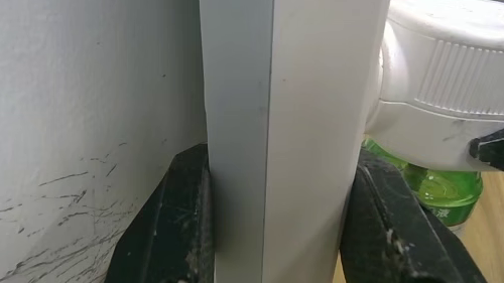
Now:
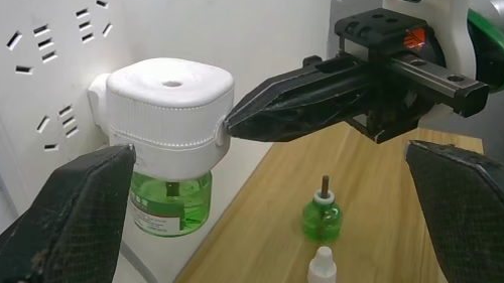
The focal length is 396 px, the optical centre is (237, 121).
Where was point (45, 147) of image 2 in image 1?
hidden
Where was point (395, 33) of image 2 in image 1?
out of view
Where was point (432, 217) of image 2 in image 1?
on the gripper
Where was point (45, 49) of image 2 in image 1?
hidden
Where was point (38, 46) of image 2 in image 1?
hidden
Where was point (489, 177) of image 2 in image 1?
on the gripper
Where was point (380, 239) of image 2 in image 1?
hidden
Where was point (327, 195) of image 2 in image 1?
hidden
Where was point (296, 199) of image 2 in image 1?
hidden
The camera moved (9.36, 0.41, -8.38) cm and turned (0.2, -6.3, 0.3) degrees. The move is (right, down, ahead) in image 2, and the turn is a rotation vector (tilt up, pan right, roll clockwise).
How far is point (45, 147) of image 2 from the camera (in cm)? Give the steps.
Match in image 1: hidden, so can't triangulate
Estimated depth ≈ 18.9 cm
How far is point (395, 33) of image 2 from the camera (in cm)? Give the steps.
Match in image 1: out of view, so can't triangulate
Estimated depth ≈ 17.2 cm
